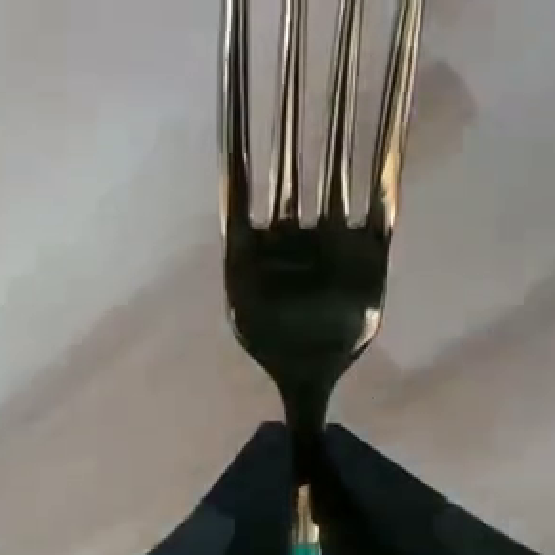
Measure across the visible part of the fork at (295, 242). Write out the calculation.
Actual size ≈ 2.7 cm
Edges: (224, 240), (388, 245)
Apparent size = √((388 − 224)² + (245 − 240)²) = 164 px
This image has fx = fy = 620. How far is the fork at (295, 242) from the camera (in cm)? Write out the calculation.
Depth = focal length × actual size ÷ apparent size = 620 × 2.7 ÷ 164 = 10.2 cm
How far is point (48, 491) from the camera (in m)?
0.22
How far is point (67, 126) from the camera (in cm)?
16.4
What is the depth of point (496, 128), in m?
0.15
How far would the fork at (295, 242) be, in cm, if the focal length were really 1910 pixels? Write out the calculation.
Depth = focal length × actual size ÷ apparent size = 1910 × 2.7 ÷ 164 = 31.4 cm
